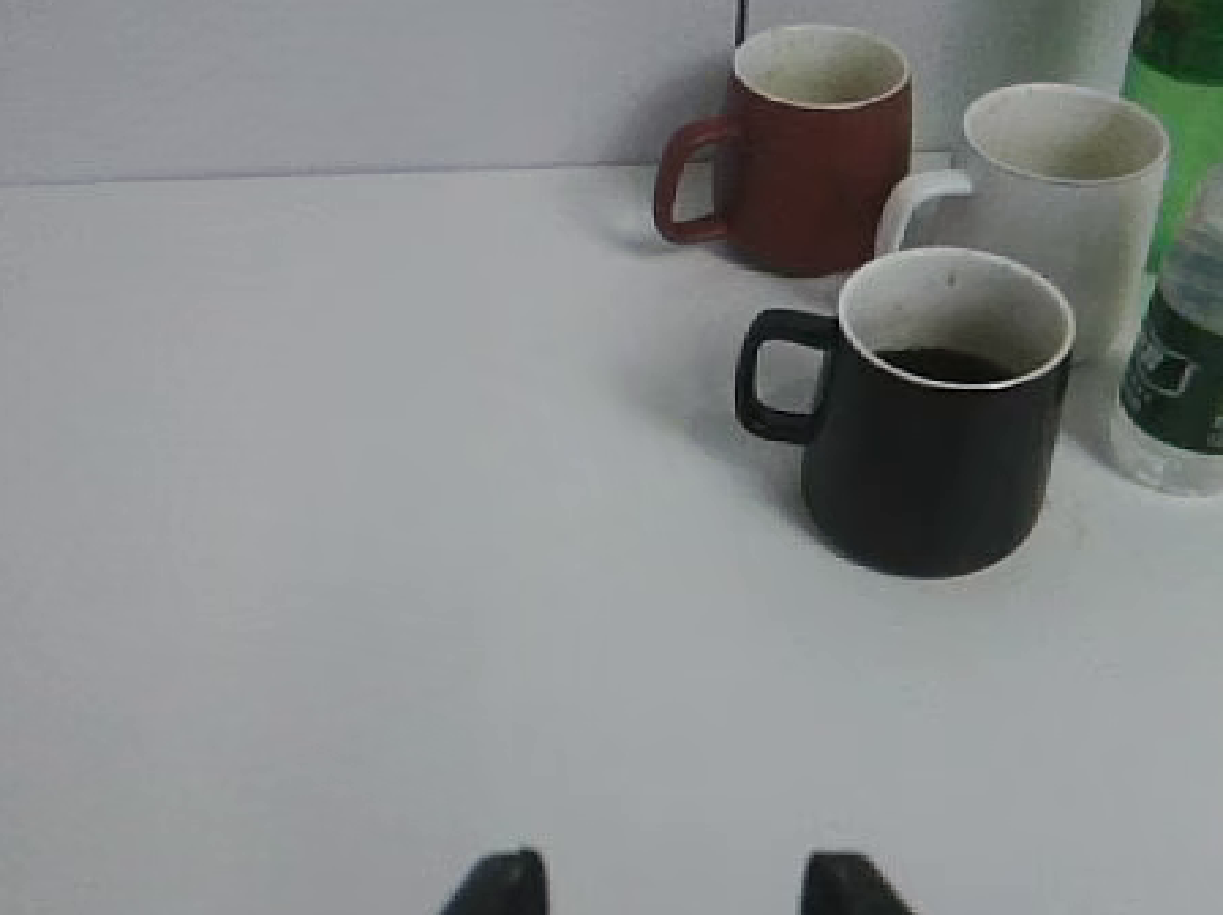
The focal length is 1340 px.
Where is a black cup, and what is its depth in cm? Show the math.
Pixel: (927, 434)
Opposite edges: (866, 561), (926, 248)
Size in pixels = sqrt((926 - 866)**2 + (561 - 248)**2) = 319 px
Real size ~ 11.4 cm
Distance = focal length * real size / size in pixels = 1340 * 11.4 / 319 = 47.9 cm
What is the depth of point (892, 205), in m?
0.539
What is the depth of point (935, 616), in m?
0.473
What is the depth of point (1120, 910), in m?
0.394
